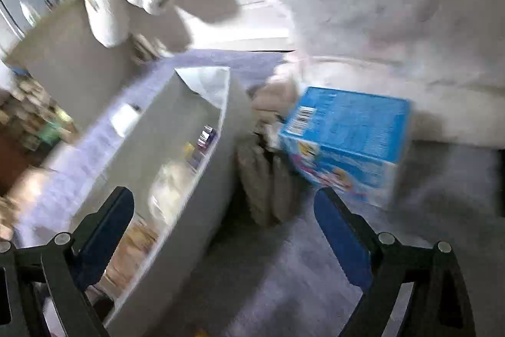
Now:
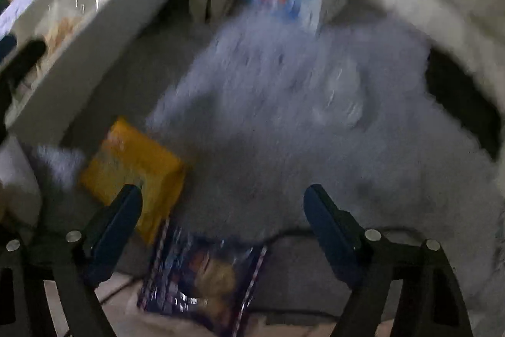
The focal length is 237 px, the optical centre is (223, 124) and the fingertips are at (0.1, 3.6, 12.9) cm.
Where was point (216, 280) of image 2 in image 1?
out of view
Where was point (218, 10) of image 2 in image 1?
[281, 211]
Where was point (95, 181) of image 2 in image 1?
out of view
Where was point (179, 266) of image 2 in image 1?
out of view
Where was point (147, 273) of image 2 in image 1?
out of view
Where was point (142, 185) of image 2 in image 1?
out of view
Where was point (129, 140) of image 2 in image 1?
out of view
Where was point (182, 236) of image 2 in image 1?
out of view
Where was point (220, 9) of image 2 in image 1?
[283, 209]
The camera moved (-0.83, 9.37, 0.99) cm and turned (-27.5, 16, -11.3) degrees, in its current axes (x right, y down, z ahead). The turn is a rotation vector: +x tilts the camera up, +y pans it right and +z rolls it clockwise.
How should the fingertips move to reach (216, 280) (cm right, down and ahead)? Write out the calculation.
In image 1: out of view, so can't triangulate
Estimated depth: about 13.9 cm
Right of the camera: about -0.5 cm
Down from the camera: about 10.9 cm
Offset = (right, down, depth) - fingertips = (-0.5, 10.9, 13.9) - (0.1, 3.6, 12.9) = (-0.6, 7.3, 1.0) cm
Would the fingertips close on that exact spot? no
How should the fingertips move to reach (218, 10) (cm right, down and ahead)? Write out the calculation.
In image 1: (281, 211)
Lens distortion: too large to triangulate
Estimated depth: about 21.6 cm
Right of the camera: about -0.6 cm
Down from the camera: about -11.3 cm
Offset = (right, down, depth) - fingertips = (-0.6, -11.3, 21.6) - (0.1, 3.6, 12.9) = (-0.7, -14.9, 8.7) cm
Would the fingertips close on that exact spot? no
